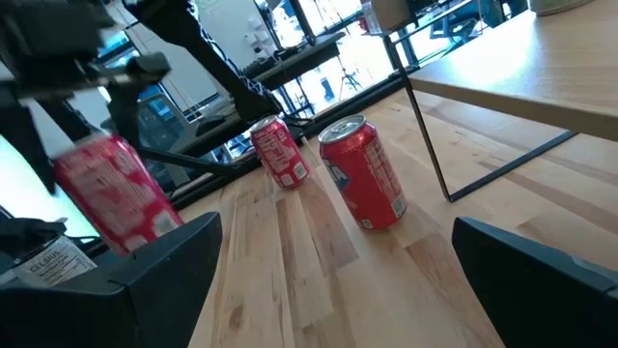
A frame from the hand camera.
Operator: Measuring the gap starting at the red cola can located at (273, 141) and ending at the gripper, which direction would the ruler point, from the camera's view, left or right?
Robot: Right
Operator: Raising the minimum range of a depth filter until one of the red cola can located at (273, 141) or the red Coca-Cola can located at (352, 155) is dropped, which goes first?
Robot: The red Coca-Cola can
